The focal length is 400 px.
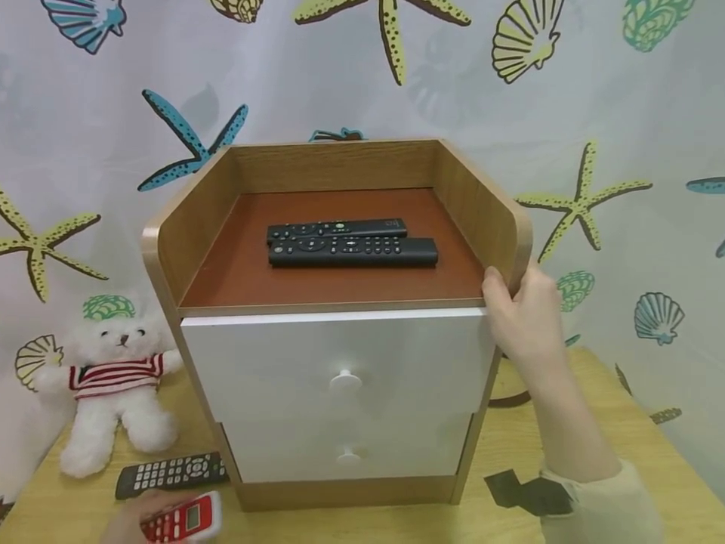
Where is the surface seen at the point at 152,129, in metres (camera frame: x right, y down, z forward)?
(-0.283, -0.213, 0.529)

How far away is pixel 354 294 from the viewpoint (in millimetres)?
357

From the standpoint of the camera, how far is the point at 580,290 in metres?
0.754

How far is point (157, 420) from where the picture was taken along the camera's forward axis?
2.128 feet

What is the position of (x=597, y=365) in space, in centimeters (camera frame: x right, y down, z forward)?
(44.4, 19.5, 77.9)

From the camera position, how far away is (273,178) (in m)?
0.548

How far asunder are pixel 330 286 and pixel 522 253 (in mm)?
165

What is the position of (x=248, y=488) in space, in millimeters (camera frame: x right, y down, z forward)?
(-146, 305, 508)

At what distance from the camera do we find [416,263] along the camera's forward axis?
383 millimetres

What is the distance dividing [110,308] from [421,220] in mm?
599

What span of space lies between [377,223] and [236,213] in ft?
0.612

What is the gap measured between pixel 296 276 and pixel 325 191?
0.225 meters

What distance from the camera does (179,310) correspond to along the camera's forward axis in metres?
0.330

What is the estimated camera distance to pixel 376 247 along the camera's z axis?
0.387 metres

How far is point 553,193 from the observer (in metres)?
0.634

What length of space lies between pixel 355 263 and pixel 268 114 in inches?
11.55

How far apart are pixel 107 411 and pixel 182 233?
482mm

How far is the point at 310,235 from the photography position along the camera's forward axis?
0.415m
